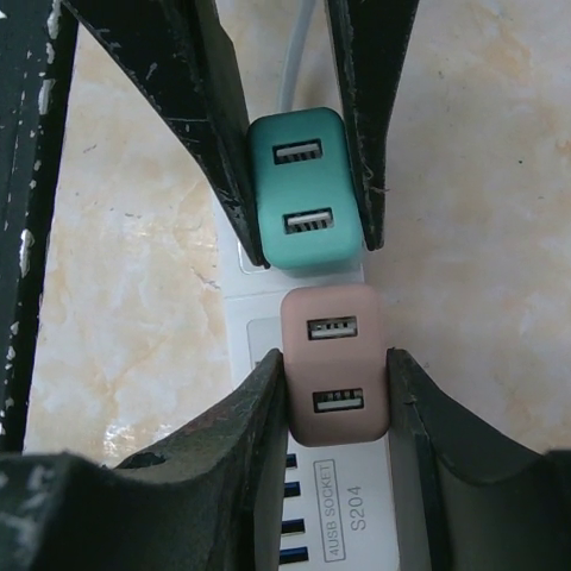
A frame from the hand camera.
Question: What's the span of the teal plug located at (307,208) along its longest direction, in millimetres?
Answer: 40 mm

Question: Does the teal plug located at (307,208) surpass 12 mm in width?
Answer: yes

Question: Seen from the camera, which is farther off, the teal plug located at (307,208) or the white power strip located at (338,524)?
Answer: the white power strip

